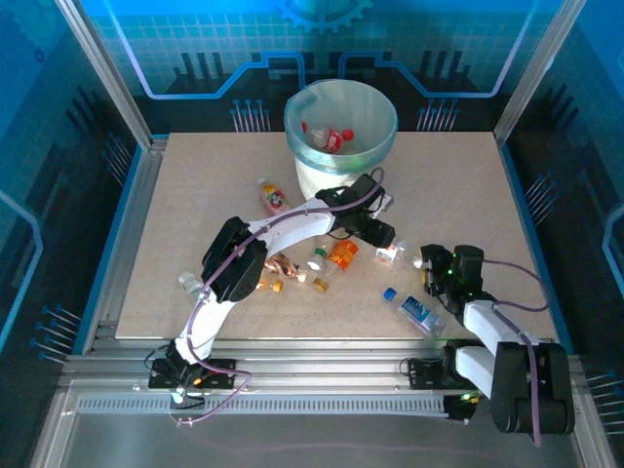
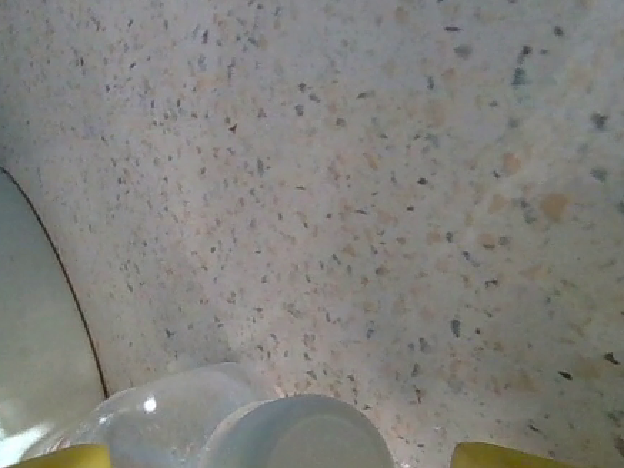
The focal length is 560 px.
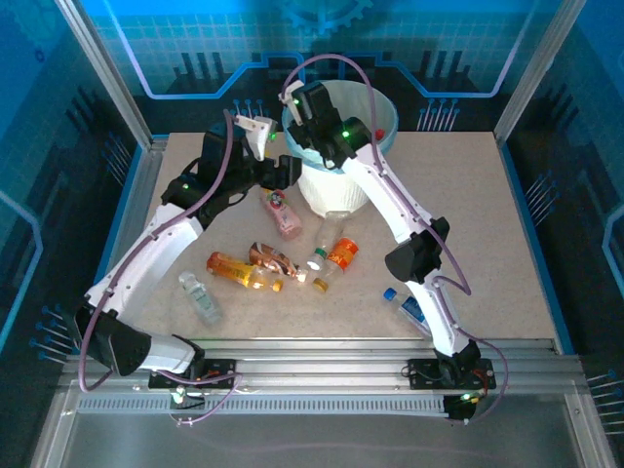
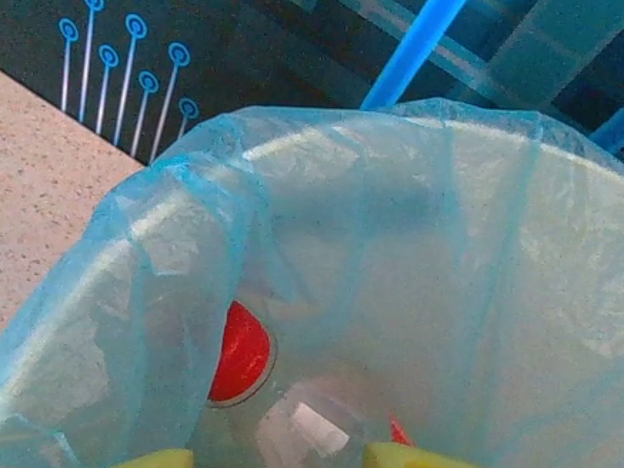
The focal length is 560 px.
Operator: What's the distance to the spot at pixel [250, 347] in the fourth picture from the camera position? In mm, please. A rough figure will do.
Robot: 155 millimetres
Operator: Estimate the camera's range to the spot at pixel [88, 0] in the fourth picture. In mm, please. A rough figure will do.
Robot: 396 millimetres
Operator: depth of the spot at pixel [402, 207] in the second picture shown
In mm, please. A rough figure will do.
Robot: 103 millimetres
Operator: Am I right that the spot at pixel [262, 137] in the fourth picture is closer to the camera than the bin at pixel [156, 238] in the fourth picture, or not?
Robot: no
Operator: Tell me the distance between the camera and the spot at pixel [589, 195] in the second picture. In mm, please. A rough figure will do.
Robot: 78 millimetres
